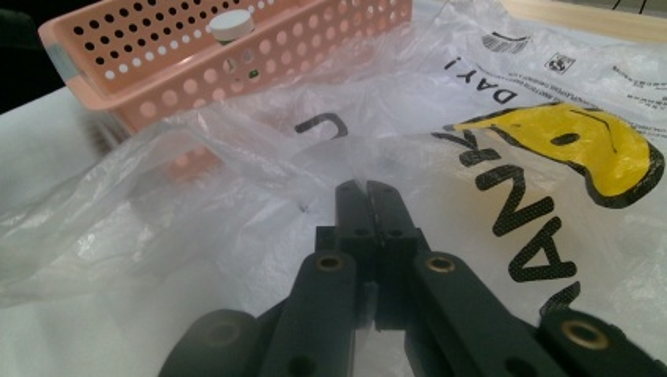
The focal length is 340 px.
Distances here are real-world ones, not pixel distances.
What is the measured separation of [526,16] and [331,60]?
0.255 metres

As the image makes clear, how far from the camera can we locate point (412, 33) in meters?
0.314

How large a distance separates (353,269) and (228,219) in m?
0.176

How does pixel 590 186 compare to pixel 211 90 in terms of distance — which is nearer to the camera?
pixel 590 186

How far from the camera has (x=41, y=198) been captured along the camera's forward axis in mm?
281

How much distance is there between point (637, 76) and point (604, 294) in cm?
18.4

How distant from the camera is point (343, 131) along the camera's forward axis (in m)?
0.261

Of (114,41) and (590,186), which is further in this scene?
(114,41)

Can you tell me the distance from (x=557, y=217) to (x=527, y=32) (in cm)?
19.4

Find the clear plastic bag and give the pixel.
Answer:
(236, 157)

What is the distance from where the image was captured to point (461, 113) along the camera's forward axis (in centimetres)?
25.6

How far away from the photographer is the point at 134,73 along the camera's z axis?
0.373m

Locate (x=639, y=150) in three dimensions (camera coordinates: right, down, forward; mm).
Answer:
(175, -22, 192)

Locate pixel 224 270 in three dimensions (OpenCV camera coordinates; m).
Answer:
(-0.066, 0.050, 0.208)

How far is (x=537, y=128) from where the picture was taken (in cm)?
21.6

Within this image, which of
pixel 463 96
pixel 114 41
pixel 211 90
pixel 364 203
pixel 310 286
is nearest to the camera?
pixel 310 286

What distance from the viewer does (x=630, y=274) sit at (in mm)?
165

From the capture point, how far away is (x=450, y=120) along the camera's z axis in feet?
0.827
